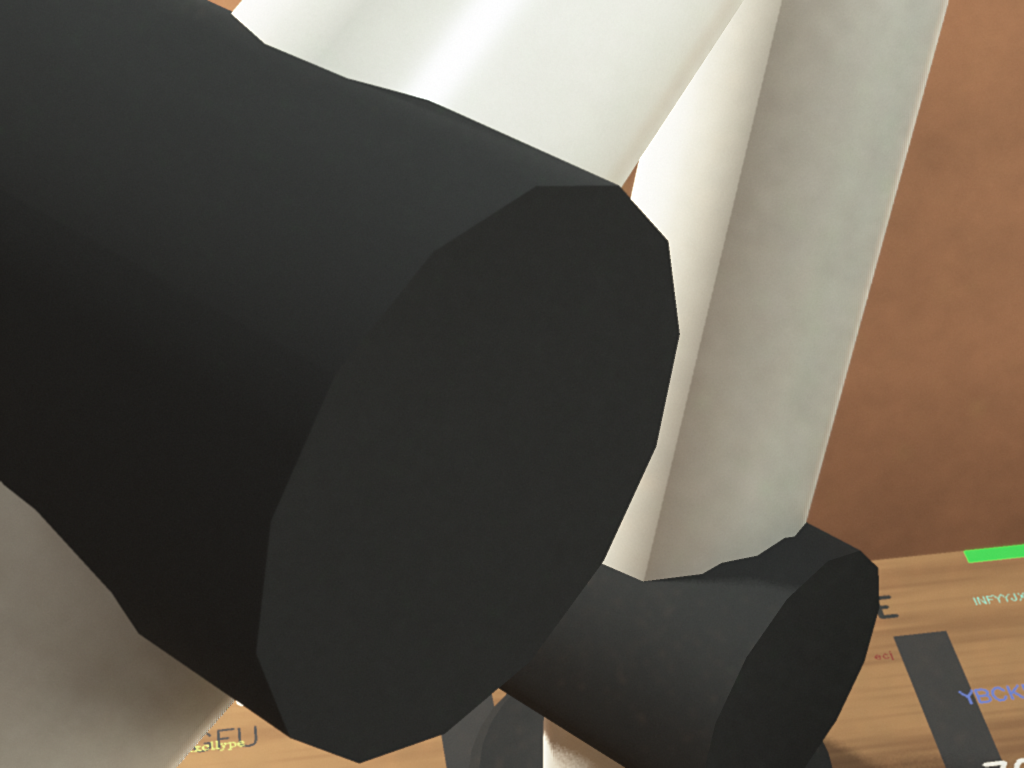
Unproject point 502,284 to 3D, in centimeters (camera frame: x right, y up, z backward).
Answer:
(-0.1, 1.4, -30.0)

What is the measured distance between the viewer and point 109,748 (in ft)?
1.088

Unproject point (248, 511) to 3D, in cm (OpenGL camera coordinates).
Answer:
(-3.5, -1.7, -28.2)

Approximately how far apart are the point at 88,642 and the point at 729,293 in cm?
30.5

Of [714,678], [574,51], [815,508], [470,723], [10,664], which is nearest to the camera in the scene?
[10,664]

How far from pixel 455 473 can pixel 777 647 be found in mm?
335

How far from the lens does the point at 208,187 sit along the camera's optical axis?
30.1 centimetres

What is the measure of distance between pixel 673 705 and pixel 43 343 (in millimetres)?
353

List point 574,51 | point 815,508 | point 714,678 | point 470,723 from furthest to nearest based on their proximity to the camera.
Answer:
point 815,508, point 470,723, point 714,678, point 574,51

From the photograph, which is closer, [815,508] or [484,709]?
[484,709]

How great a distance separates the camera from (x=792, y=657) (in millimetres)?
640

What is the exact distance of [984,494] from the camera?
4.126 feet

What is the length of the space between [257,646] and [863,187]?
33.4 centimetres

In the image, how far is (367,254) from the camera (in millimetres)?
286

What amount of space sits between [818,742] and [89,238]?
44.1 centimetres

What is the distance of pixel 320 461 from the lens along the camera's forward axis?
28.3cm

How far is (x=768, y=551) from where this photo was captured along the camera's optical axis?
0.634 m

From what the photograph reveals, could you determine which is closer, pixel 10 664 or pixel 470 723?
pixel 10 664

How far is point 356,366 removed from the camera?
0.920 ft

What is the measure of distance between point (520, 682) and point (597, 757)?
3.7cm

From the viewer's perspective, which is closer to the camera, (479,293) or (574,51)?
(479,293)

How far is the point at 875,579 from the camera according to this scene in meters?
0.668

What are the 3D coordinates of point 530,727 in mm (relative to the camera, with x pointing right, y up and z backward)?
(6, -120, -740)
